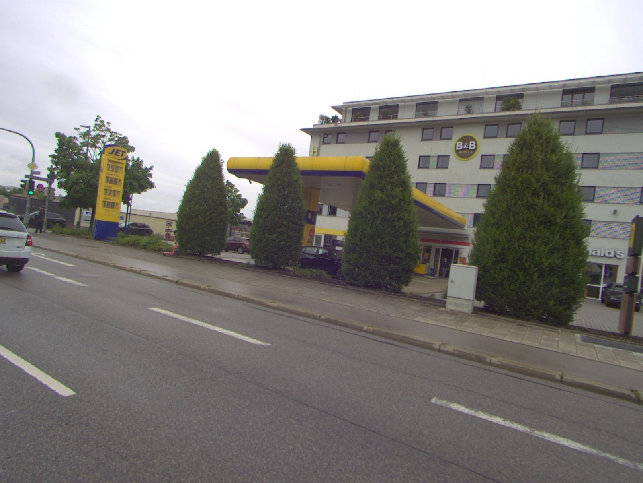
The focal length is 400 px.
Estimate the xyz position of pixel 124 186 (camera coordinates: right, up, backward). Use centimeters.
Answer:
(-1399, 370, -2801)

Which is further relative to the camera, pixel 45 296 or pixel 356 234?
pixel 356 234

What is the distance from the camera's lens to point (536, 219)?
11.6m

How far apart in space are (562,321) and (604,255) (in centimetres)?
2657

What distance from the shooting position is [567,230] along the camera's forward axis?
11.5m

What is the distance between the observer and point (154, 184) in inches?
1181

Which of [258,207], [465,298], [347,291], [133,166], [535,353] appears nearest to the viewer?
[535,353]

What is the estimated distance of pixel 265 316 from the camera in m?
8.62

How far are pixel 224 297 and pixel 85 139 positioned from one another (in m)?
24.8

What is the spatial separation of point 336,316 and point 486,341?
3352 millimetres

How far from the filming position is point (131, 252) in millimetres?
18913

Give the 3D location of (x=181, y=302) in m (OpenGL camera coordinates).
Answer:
(-3.17, -1.33, -8.86)

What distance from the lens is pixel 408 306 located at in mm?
12050

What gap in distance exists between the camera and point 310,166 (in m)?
19.5

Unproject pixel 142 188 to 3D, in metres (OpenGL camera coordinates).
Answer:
(-13.86, 3.90, -30.52)

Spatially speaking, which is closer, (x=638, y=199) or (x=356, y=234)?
(x=356, y=234)

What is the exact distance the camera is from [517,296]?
11.5 metres

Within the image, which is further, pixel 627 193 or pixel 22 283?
pixel 627 193

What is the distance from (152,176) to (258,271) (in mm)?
17869

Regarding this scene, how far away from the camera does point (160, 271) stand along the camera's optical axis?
13521mm

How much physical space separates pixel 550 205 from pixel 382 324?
21.4ft

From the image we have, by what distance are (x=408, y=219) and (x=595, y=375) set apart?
27.1 feet

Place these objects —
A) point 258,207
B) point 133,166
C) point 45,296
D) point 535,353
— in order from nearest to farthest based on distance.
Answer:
point 45,296, point 535,353, point 258,207, point 133,166
